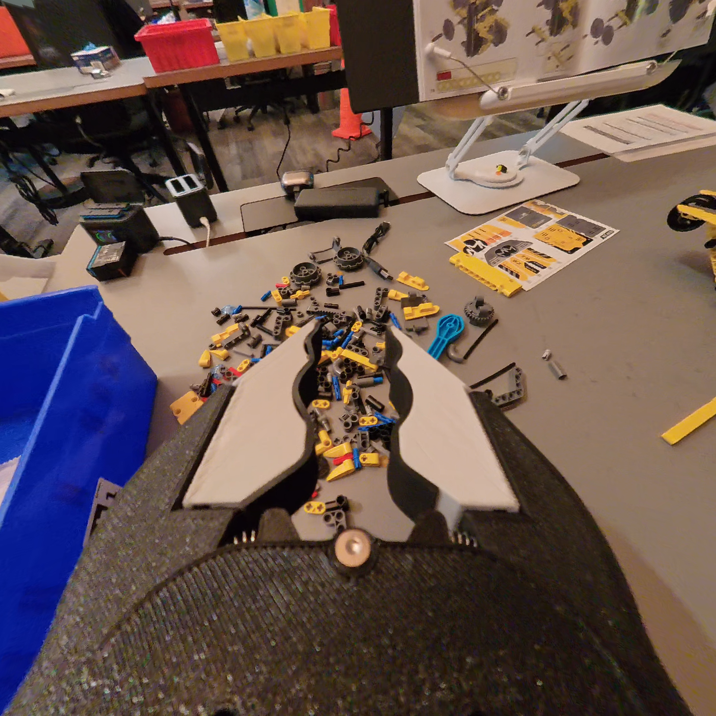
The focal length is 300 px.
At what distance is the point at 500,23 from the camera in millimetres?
309

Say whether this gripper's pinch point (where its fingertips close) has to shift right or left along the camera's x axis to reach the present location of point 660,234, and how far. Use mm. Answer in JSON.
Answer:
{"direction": "right", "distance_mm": 390}

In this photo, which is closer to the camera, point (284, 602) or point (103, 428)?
point (284, 602)

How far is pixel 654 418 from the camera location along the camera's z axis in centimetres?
24.0

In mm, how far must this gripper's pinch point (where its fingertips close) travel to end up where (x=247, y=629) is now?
123

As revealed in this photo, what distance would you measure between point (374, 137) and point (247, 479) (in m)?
3.41

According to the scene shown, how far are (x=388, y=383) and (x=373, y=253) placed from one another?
0.21 metres

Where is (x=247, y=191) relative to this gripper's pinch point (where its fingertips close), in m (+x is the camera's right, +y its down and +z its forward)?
(-0.202, -0.290, 0.396)

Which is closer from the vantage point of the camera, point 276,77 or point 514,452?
point 514,452

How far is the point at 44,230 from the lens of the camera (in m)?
2.08

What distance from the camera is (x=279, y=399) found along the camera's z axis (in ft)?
0.29

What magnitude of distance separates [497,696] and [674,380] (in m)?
0.34

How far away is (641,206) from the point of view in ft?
1.41

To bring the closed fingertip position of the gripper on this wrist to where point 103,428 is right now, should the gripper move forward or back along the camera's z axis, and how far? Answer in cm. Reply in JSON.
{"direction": "forward", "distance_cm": 5.1}

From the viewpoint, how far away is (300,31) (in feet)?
3.94

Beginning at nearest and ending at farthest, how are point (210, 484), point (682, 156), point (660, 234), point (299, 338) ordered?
1. point (210, 484)
2. point (299, 338)
3. point (660, 234)
4. point (682, 156)

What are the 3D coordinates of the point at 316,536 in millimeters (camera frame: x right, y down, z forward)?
(-29, 122, 205)

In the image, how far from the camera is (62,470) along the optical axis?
6.41 inches

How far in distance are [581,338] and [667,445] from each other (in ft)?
0.36

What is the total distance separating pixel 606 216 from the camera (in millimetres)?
421

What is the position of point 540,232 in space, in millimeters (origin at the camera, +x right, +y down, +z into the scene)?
(248, -170, 407)

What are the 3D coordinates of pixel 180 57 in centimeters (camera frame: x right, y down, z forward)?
(-68.1, -115.0, 115.2)

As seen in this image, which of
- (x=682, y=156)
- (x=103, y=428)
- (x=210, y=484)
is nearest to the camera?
(x=210, y=484)

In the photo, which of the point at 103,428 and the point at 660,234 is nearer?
the point at 103,428

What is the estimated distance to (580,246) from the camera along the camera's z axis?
1.260ft

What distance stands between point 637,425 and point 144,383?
1.355ft

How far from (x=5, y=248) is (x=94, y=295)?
226.1cm
